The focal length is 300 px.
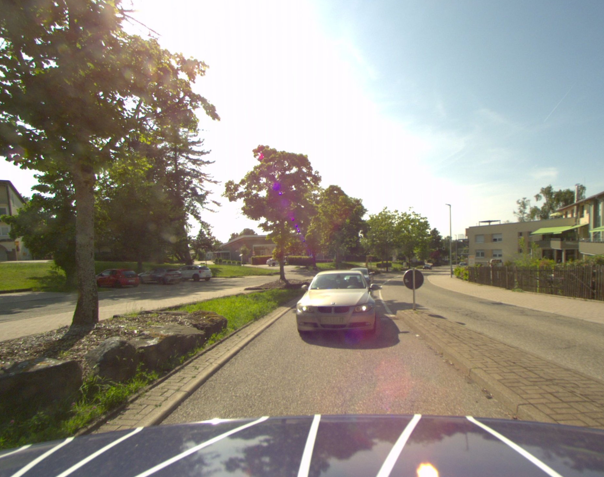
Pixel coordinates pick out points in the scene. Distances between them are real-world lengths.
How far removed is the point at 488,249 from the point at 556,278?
164 ft

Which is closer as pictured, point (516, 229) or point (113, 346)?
point (113, 346)

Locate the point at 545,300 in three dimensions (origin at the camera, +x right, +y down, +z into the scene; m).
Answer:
(9.57, 2.43, 10.88)

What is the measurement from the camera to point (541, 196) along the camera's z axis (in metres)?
63.5

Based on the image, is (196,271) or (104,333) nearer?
(104,333)

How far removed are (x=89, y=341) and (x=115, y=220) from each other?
26494mm

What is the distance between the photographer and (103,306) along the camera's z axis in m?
14.5

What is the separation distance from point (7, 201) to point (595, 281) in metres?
69.8

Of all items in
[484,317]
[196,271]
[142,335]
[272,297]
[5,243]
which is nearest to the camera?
[142,335]

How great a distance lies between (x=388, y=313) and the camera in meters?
9.52

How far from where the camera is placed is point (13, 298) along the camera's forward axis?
18126 millimetres

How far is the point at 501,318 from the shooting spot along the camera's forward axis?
8095 mm

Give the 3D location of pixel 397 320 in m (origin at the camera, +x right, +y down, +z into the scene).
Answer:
(2.77, 2.36, 8.13)

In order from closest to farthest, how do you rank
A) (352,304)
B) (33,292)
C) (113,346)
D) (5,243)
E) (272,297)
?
(113,346), (352,304), (272,297), (33,292), (5,243)

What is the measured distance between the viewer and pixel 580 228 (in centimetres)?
3935

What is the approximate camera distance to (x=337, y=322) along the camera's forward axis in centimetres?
648

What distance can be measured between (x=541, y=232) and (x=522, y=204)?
28.2 meters

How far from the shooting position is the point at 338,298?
7012mm

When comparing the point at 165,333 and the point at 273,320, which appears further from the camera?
the point at 273,320

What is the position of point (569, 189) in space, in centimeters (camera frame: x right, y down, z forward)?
(5414, -975, 5804)

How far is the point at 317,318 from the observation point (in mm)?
5994

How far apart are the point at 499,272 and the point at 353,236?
18.0 metres

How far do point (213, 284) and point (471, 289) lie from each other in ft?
66.3
